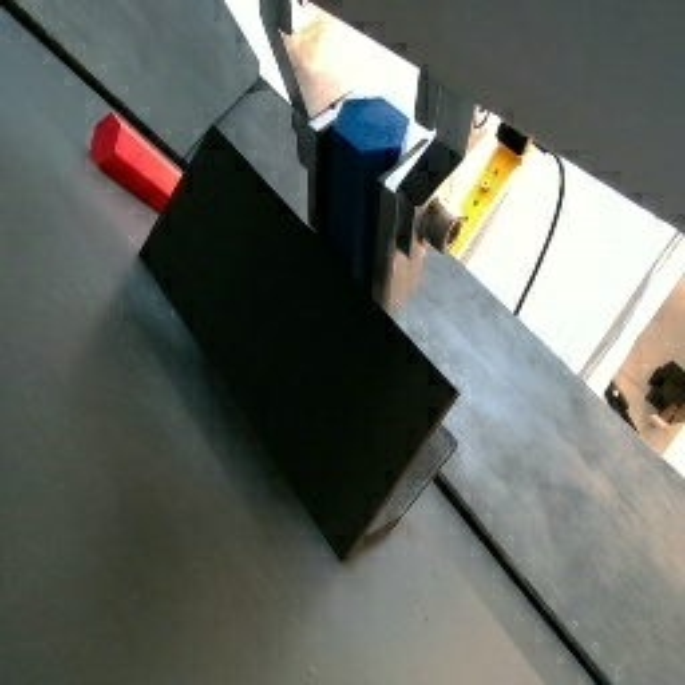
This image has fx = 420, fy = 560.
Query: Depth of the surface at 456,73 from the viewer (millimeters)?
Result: about 75 millimeters
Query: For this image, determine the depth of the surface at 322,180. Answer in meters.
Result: about 0.13 meters
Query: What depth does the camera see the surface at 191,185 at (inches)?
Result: about 6 inches
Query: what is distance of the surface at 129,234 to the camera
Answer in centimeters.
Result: about 18 centimeters
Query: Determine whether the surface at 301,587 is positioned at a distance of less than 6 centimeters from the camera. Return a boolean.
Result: false
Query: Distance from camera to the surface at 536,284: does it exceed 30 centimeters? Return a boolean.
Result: true
